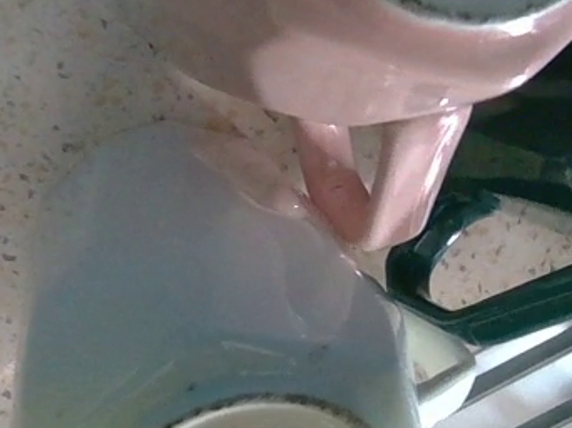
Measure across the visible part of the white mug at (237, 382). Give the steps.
Real span ≈ 5.9 cm
Opposite edges: (13, 422), (405, 353)
Apparent span = √((405 − 13)² + (422 − 353)²) = 398 px
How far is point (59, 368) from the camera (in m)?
0.092
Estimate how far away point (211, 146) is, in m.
0.161
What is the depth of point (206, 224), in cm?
11.1
